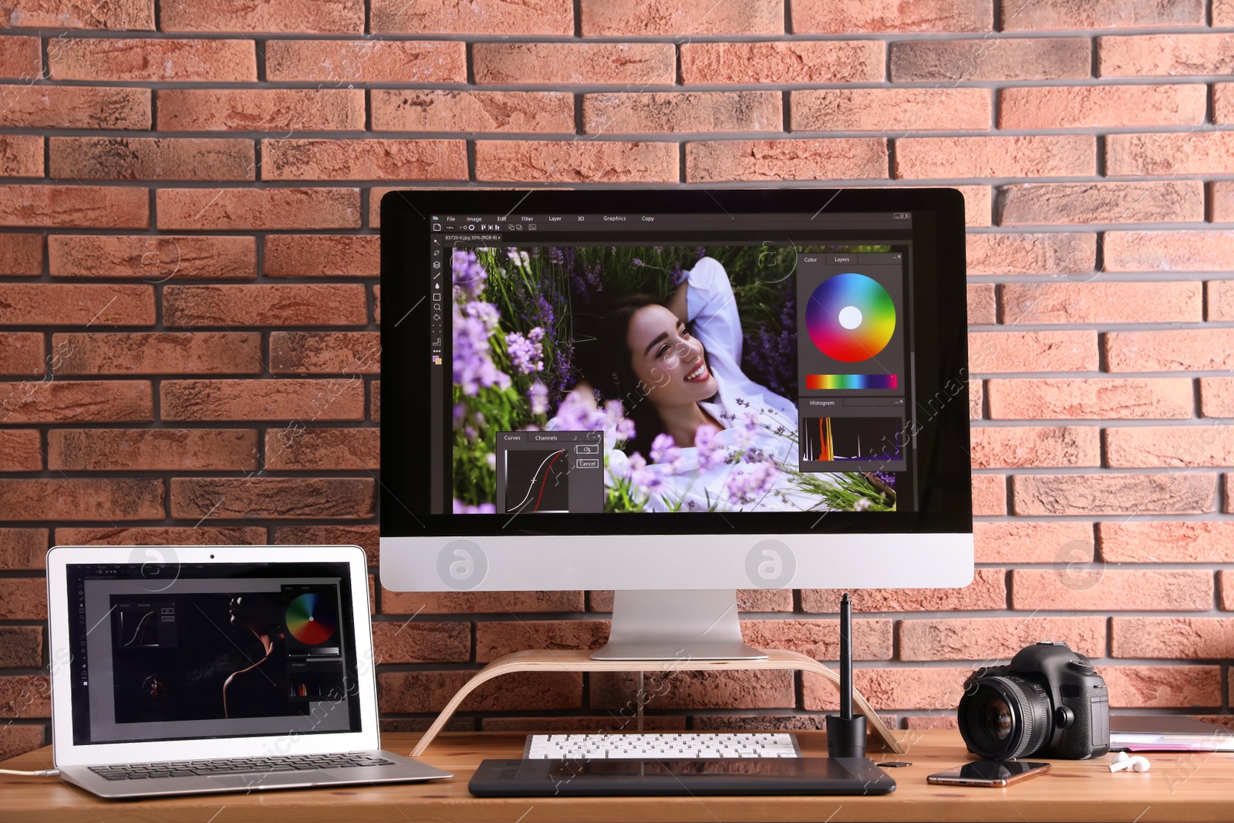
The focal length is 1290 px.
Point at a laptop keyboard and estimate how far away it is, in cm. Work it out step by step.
Position in the image: (236, 767)
Edges: (92, 771), (394, 764)
Size in pixels = √((394 − 92)² + (771 − 764)²) = 302 px
True size ≈ 29.2 cm
Distance = focal length × true size / size in pixels = 1290 × 29.2 / 302 = 124.7 cm
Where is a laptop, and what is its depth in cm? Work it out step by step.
Position in the image: (214, 672)
Edges: (51, 649), (450, 775)
Size in pixels = √((450 − 51)² + (775 − 649)²) = 418 px
True size ≈ 42.3 cm
Distance = focal length × true size / size in pixels = 1290 × 42.3 / 418 = 130.5 cm
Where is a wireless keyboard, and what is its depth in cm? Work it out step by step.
Position in the image: (662, 747)
Edges: (524, 749), (797, 747)
Size in pixels = √((797 − 524)² + (749 − 747)²) = 273 px
True size ≈ 27.2 cm
Distance = focal length × true size / size in pixels = 1290 × 27.2 / 273 = 128.5 cm
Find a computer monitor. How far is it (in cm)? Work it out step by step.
Position in the image: (676, 396)
Edges: (386, 401), (968, 396)
Size in pixels = √((968 − 386)² + (401 − 396)²) = 582 px
True size ≈ 62.3 cm
Distance = focal length × true size / size in pixels = 1290 × 62.3 / 582 = 138.1 cm
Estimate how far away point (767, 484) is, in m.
1.370
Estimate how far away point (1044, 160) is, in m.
1.609
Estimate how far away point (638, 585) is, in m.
1.353
